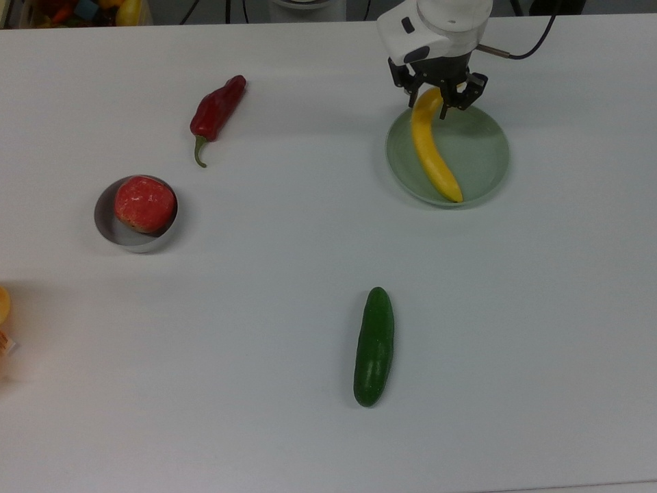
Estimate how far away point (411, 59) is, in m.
0.733
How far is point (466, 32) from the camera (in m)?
0.706
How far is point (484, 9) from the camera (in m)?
0.690
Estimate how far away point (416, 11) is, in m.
0.721
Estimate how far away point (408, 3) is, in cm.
72.8
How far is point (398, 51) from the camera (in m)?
0.719
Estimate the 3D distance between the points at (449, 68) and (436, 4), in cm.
11.2
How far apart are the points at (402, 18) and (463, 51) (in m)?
0.085
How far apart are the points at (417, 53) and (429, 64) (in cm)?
5.7
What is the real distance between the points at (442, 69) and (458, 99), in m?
0.102
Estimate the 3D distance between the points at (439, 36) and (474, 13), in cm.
4.8
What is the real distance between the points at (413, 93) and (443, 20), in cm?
20.7
